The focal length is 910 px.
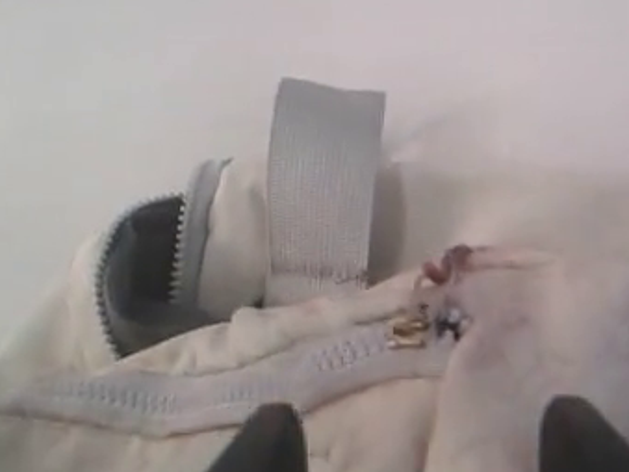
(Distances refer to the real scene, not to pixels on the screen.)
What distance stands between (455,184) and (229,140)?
11.3 cm

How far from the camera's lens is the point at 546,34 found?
36.3 centimetres

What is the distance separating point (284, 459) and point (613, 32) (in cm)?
29.3

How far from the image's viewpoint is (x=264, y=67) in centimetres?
42.1

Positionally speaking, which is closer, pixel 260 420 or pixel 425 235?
pixel 260 420

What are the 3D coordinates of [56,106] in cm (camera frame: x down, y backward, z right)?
(-6.3, -46.6, -12.6)

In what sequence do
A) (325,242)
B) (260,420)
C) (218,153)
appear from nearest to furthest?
(260,420), (325,242), (218,153)

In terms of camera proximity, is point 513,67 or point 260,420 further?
point 513,67

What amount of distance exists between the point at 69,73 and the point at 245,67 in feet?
0.333

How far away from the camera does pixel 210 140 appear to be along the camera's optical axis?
41.5 centimetres

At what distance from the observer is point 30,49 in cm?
49.3

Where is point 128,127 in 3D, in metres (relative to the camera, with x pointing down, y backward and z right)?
(-0.051, -0.440, -0.086)

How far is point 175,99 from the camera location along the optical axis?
1.430ft

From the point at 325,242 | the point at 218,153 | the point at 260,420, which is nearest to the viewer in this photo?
the point at 260,420

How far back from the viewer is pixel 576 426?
103mm

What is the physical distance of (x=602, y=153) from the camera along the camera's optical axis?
33.1cm

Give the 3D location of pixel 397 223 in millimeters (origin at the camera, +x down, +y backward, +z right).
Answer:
(-5, -351, 32)

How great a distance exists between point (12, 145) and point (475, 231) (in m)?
0.249

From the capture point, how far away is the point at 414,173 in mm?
361

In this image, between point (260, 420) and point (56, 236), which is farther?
point (56, 236)

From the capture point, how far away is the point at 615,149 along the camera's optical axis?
1.080 feet

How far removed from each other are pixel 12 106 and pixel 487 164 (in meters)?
0.255

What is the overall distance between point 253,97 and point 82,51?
0.365 feet
